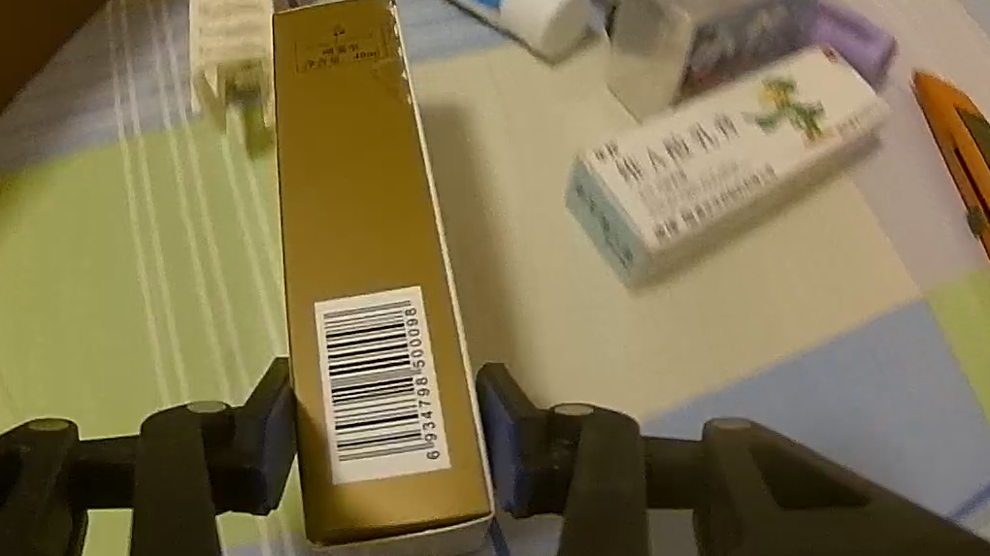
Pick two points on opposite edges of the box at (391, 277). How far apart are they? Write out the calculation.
Actual span ≈ 3.2 cm
Opposite edges: (286, 291), (449, 270)
Span in the image = √((449 − 286)² + (291 − 270)²) = 164 px
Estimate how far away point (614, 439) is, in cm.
9.2
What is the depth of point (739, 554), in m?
0.060
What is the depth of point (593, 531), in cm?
7.0
